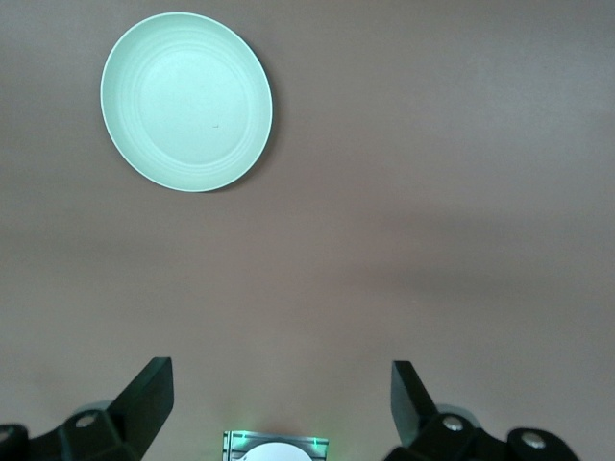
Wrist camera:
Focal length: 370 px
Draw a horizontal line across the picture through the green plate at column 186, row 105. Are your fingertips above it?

no

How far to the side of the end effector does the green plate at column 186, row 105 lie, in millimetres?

left: 155mm

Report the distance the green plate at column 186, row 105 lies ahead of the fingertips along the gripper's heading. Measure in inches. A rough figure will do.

~15in

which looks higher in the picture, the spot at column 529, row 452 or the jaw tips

the jaw tips

